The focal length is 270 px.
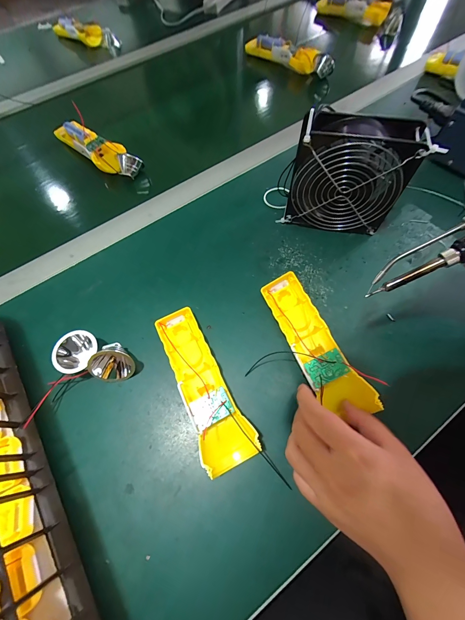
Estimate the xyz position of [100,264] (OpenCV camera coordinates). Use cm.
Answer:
(-17.4, -6.0, 35.1)

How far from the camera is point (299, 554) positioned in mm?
220

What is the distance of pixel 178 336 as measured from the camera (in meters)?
0.294

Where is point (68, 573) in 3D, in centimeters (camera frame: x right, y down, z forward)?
(-13.2, 21.2, 21.4)

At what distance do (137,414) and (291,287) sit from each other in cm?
21.6

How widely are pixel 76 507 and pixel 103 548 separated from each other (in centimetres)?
4.1

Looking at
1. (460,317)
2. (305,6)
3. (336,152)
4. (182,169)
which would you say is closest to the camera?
(336,152)

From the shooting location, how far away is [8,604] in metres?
0.164

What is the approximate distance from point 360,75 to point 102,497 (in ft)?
3.310

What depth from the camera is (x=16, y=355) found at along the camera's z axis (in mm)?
296

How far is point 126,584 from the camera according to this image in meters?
0.214

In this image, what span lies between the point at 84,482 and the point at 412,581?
263mm

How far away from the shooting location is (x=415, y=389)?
0.262m

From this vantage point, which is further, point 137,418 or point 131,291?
point 131,291

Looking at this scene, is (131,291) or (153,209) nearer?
(131,291)

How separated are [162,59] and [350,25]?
57.0cm

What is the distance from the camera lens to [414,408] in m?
0.258

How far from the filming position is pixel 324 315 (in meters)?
0.309

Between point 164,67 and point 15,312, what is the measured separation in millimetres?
969

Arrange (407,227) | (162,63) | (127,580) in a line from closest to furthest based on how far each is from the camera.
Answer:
(127,580), (407,227), (162,63)

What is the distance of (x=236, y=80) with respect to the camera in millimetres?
790

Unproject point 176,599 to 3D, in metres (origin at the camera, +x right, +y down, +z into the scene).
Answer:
(-0.044, 0.229, 0.211)

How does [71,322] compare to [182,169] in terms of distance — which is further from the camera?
[182,169]
